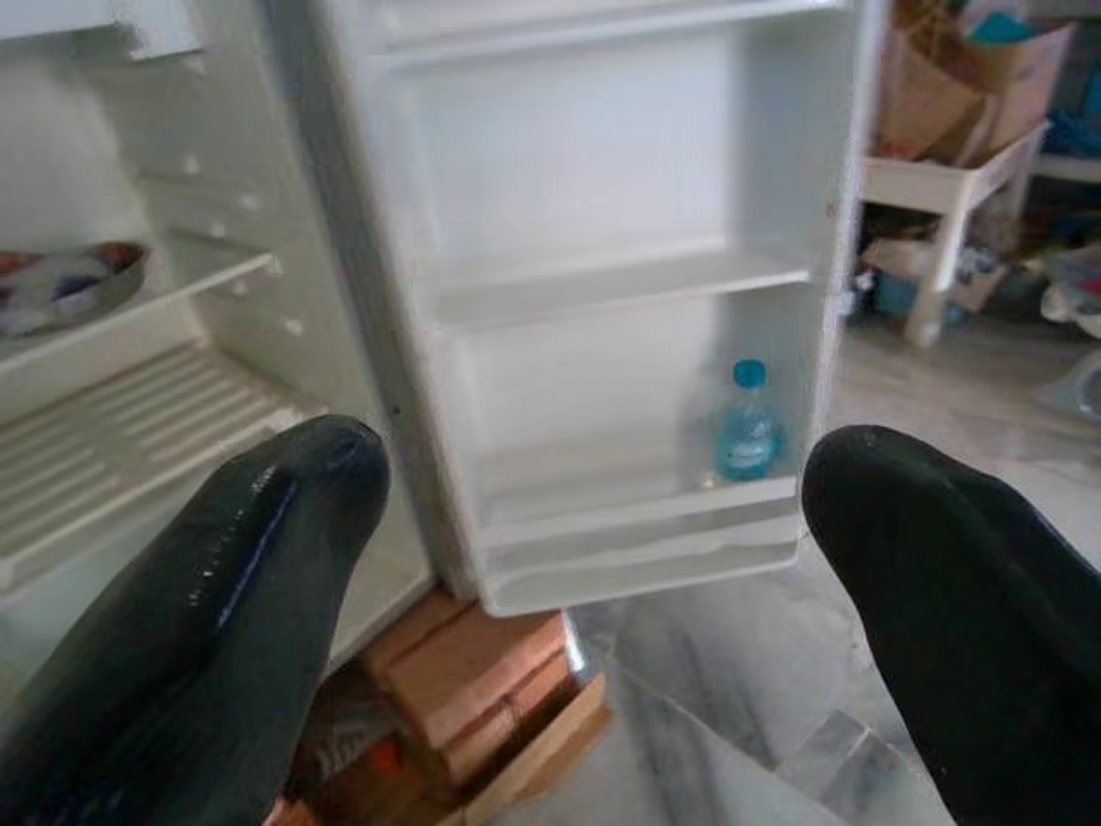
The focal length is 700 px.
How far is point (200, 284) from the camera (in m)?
0.63
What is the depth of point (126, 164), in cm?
75.7
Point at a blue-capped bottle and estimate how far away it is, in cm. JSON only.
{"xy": [750, 431], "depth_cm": 68.4}
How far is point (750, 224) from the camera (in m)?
0.60
